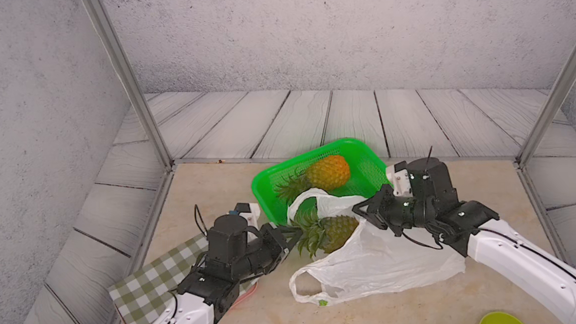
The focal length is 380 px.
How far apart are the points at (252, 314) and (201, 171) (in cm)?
53.0
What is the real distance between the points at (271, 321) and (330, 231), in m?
0.27
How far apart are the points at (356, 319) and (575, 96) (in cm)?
83.0
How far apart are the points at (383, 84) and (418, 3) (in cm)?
23.4
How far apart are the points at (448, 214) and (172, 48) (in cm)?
81.1
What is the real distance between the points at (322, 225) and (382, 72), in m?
0.49
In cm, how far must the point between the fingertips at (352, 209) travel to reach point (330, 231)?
7.4
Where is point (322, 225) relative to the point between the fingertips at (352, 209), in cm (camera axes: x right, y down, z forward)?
-6.5, 3.7, 1.9
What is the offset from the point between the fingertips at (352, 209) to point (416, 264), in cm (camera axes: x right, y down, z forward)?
13.9, 12.0, 1.3
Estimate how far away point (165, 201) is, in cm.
115.4
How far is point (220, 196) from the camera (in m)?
1.16
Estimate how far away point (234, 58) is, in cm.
100.5
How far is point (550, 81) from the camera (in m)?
1.05
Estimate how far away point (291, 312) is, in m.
0.91
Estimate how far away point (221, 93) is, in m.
1.09
